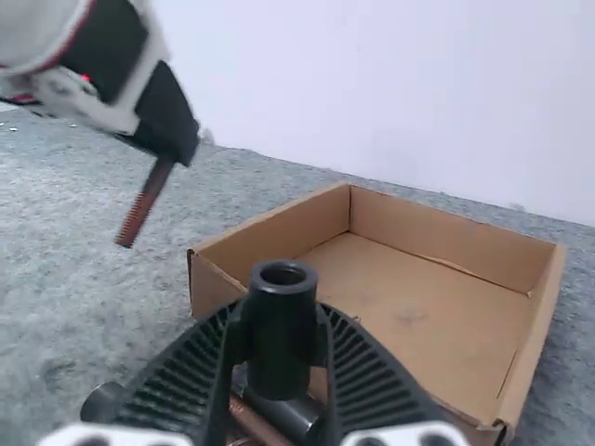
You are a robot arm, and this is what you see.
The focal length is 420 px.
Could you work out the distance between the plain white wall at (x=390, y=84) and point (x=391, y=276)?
210 millimetres

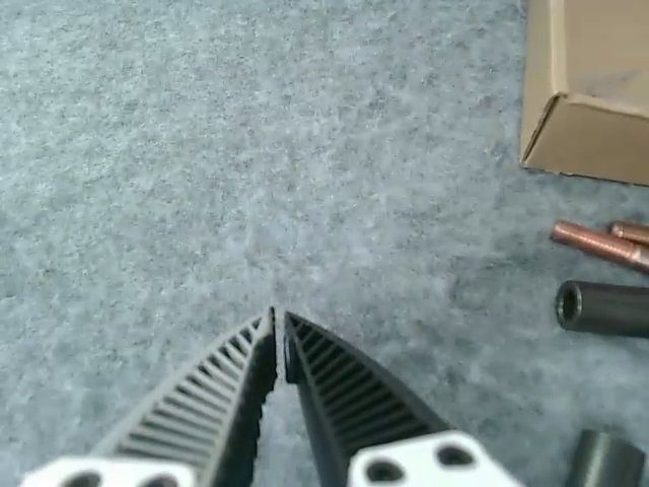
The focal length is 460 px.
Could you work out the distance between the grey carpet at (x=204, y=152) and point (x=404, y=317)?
110 millimetres

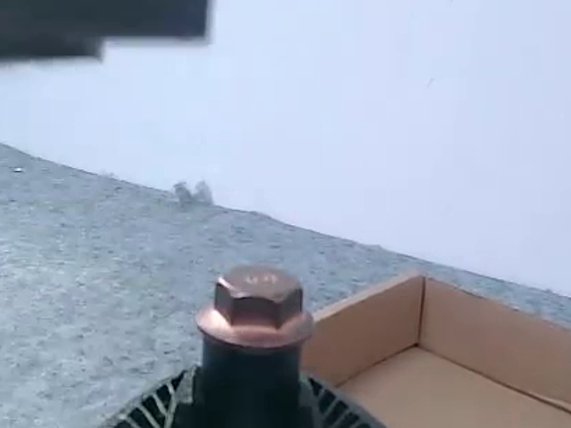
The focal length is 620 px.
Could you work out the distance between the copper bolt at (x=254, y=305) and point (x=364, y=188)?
364 millimetres

